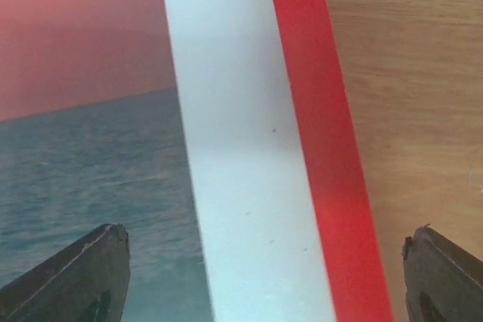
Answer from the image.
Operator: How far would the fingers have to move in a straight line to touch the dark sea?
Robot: ~13.3 centimeters.
